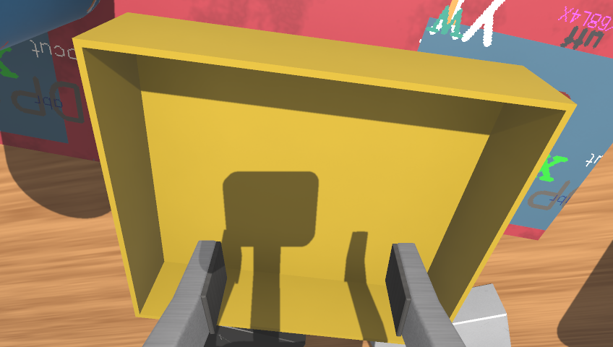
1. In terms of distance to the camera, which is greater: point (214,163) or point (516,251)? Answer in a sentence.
Point (516,251) is further.
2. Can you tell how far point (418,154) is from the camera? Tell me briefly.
Somewhere near 180 millimeters.
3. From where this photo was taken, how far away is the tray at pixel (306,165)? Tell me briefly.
About 186 millimeters.
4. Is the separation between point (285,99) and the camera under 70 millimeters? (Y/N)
N
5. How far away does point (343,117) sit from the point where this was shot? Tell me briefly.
170 millimeters from the camera.
